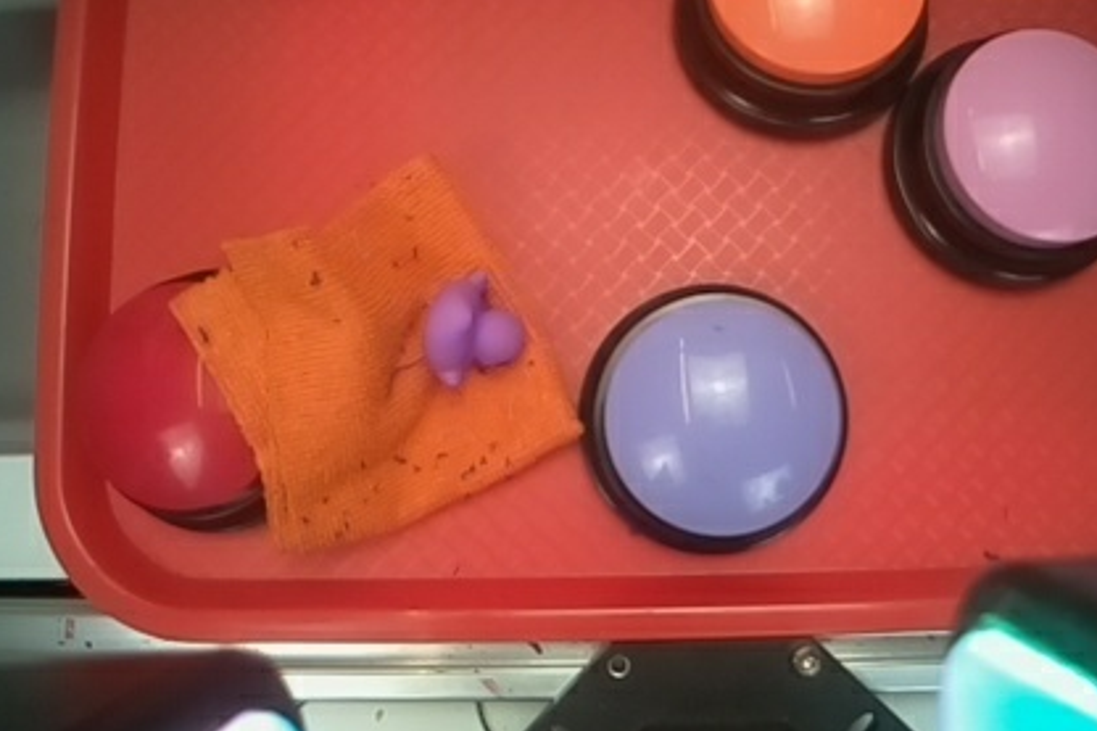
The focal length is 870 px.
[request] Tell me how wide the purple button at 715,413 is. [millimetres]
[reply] Around 80 mm across.
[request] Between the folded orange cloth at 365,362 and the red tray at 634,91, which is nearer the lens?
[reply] It looks like the folded orange cloth is nearer.
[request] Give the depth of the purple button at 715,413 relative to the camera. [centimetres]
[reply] It's about 25.5 cm away.
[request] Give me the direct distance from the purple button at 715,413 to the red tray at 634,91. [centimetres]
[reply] approx 12.0 cm
